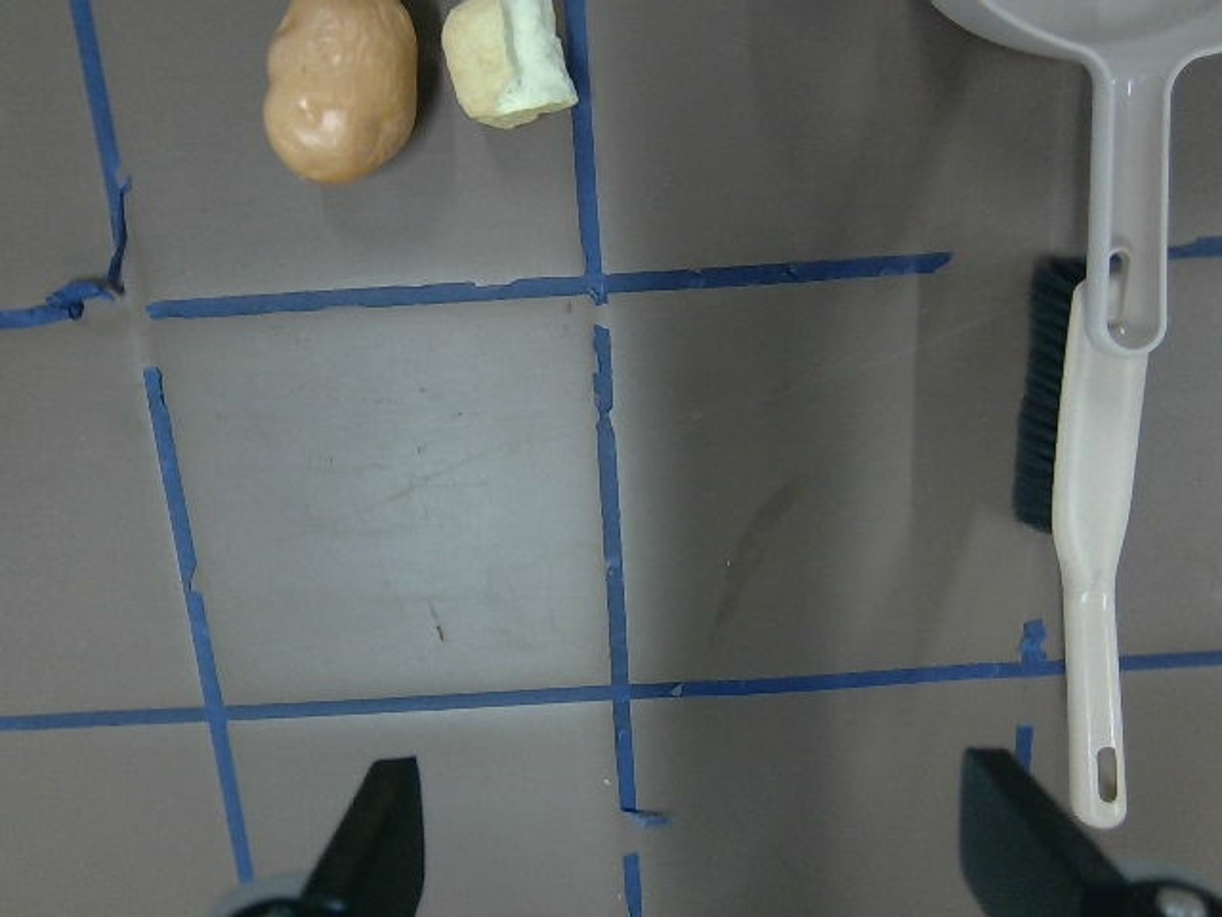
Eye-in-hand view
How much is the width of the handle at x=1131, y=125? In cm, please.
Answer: 3.2 cm
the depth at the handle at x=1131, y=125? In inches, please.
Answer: 14.8 in
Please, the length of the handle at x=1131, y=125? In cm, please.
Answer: 11.8 cm
